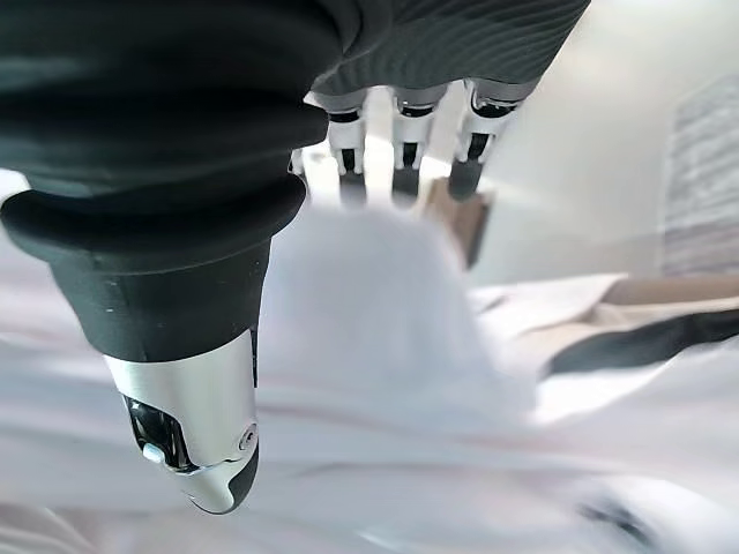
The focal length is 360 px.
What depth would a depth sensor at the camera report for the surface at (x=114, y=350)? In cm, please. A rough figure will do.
7
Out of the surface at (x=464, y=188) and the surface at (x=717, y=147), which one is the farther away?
surface at (x=717, y=147)
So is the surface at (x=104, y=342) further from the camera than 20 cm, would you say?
No
